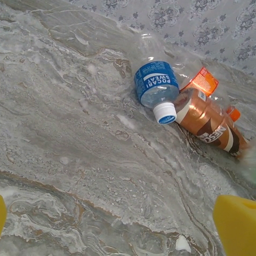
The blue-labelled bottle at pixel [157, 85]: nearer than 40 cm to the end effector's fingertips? Yes.
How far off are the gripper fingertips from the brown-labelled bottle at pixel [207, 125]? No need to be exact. Roughly 27 cm.
